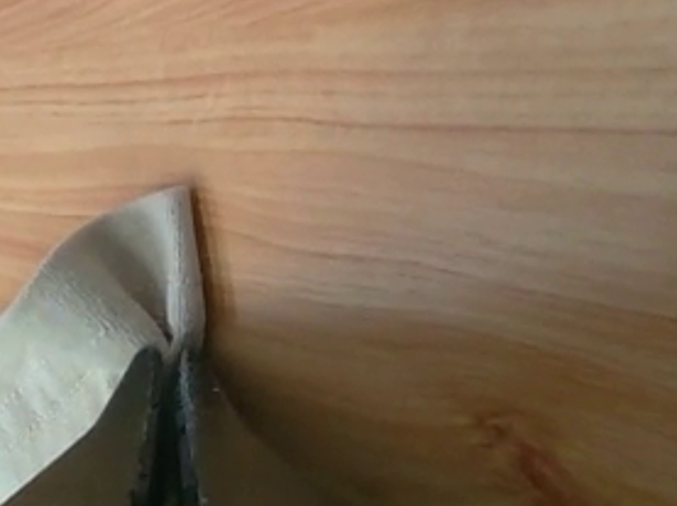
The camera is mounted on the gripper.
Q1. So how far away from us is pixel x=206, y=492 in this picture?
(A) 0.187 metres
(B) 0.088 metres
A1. (B) 0.088 metres

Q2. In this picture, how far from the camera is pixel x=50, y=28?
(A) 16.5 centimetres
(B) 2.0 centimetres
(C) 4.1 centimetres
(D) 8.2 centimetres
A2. (A) 16.5 centimetres

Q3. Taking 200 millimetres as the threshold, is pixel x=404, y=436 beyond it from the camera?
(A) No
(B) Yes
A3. (A) No

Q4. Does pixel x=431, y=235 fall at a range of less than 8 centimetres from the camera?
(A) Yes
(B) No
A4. (B) No

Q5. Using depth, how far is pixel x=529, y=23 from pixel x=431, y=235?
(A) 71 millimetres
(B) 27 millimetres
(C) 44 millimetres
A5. (B) 27 millimetres

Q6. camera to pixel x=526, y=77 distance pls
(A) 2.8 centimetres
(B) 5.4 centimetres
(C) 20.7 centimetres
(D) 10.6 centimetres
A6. (D) 10.6 centimetres

